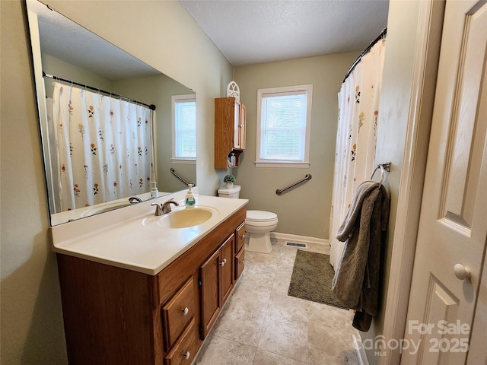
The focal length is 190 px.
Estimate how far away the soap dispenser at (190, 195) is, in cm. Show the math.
Endpoints: (190, 183), (190, 207)
True size ≈ 19.1 cm
Size in the image = 207 - 183 = 24 px
Depth = focal length · true size / size in the image = 190 · 19.1 / 24 = 151.2 cm
